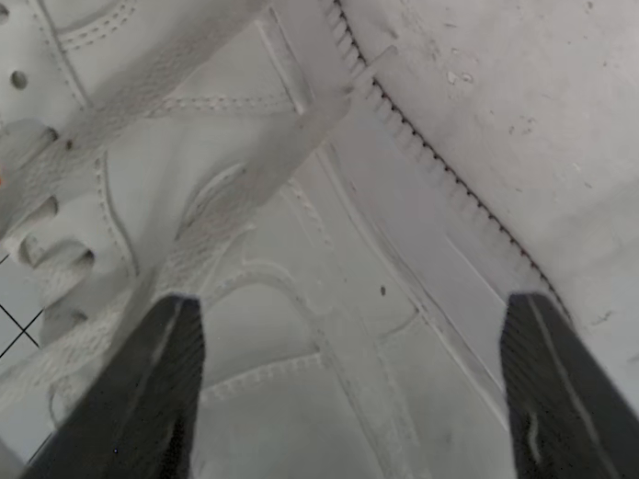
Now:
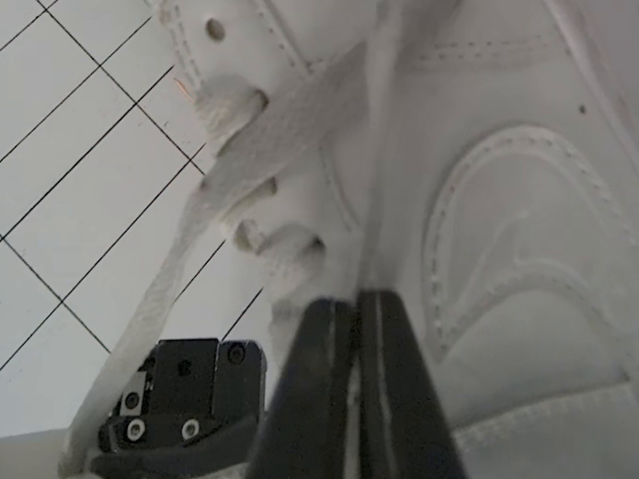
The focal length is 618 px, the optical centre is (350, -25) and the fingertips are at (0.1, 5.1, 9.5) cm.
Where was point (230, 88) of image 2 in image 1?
[26, 127]
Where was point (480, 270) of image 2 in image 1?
[215, 269]
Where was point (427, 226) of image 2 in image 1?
[177, 236]
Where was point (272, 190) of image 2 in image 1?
[54, 211]
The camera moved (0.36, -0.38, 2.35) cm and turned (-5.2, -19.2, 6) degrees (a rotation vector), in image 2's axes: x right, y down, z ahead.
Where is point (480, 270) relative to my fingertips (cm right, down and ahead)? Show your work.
In image 1: (215, 269)
Lens distortion: small
With the camera's turn undone = (215, 269) rotated by (5.2, 19.2, -6) degrees = (453, 202)
Disparity in y = 202 - 270 = -68 px
Pixels from centre = 202 - (-25) = 227 px
Depth = (focal length · move down - pixels from centre · move ahead) / disparity = (618 · (-0.38) - 227 · 2.35) / (-68) = (-234.84 - 533.45) / (-68) = -768.29 / (-68) = 11.3 cm
Right of the camera ≈ 2.4 cm
Down from the camera ≈ 5.1 cm
Offset = (right, down, depth) - fingertips = (2.4, 5.1, 11.3) - (0.1, 5.1, 9.5) = (2.3, 0.0, 1.8) cm
Would the fingertips close on that exact spot? no
